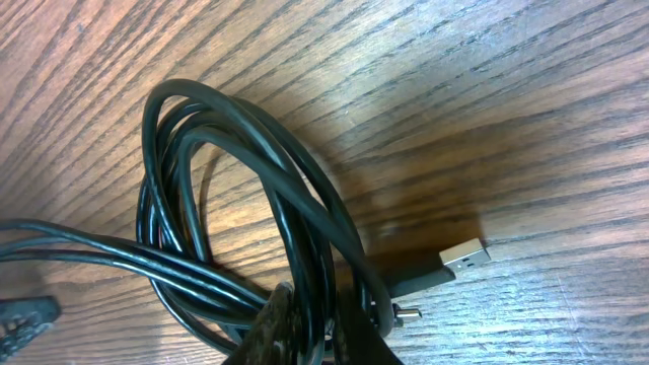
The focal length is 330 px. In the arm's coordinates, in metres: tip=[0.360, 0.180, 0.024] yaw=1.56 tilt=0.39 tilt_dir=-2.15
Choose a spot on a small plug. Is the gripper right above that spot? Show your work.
Small plug: at (406, 311)
Going straight down, the gripper lands at: (326, 293)
Gap right in the image: about 0.022 m
Gap up in the image: about -0.019 m
Image right, in the arm's axes = (cos(yaw), sin(yaw)) = (cos(1.56), sin(1.56)) = (0.011, 1.000)
Image up, in the arm's axes = (-sin(yaw), cos(yaw)) = (-1.000, 0.011)
Move = gap right * image right + gap up * image up = 0.022 * (0.011, 1.000) + (-0.019) * (-1.000, 0.011) = (0.019, 0.022) m
Target = tip + move = (0.360, 0.180) + (0.019, 0.022) = (0.379, 0.202) m
Distance to move = sqrt(0.019^2 + 0.022^2) = 0.029 m
Lined up (within 0.02 m)? 0.029 >= 0.02, so no
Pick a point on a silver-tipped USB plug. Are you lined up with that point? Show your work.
Silver-tipped USB plug: at (462, 256)
Going straight down, the gripper lands at: (326, 293)
Gap right in the image: about 0.038 m
Gap up in the image: about 0.008 m
Image right, in the arm's axes = (cos(yaw), sin(yaw)) = (cos(1.56), sin(1.56)) = (0.011, 1.000)
Image up, in the arm's axes = (-sin(yaw), cos(yaw)) = (-1.000, 0.011)
Move = gap right * image right + gap up * image up = 0.038 * (0.011, 1.000) + 0.008 * (-1.000, 0.011) = (-0.008, 0.038) m
Target = tip + move = (0.360, 0.180) + (-0.008, 0.038) = (0.352, 0.218) m
Distance to move = sqrt((-0.008)^2 + 0.038^2) = 0.039 m
Lined up (within 0.02 m)? 0.039 >= 0.02, so no
